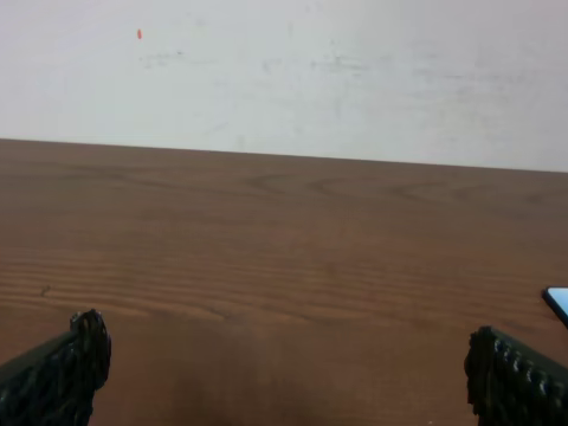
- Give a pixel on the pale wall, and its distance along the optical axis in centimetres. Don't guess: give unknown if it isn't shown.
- (285, 71), 55.3 cm
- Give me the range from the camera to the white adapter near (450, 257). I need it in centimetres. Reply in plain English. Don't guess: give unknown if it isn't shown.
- unknown
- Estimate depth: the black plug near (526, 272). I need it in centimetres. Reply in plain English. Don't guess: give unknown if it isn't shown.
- unknown
